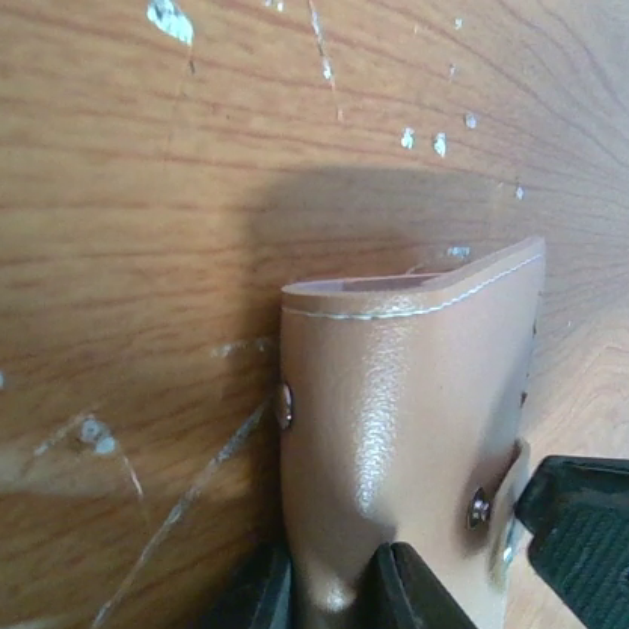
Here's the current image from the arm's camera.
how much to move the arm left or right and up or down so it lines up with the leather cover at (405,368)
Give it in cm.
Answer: right by 1.0, then up by 3.8
